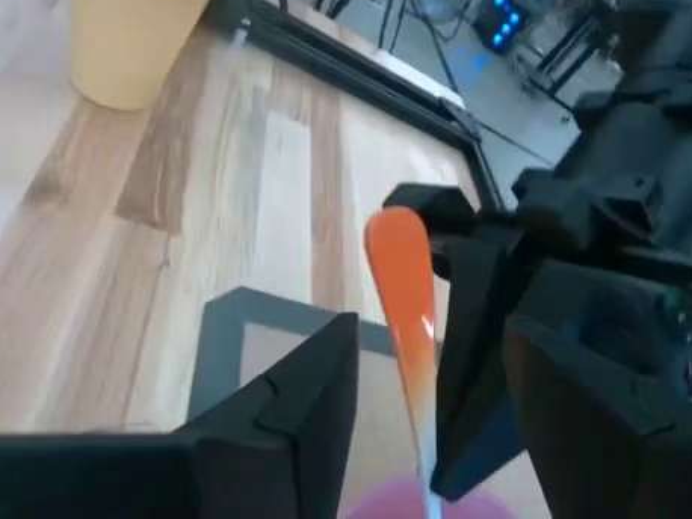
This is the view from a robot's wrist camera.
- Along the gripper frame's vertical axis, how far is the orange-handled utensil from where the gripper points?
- 1.8 cm up.
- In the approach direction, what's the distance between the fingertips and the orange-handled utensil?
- 1.2 cm.
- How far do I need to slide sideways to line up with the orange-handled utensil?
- 0.8 cm left.
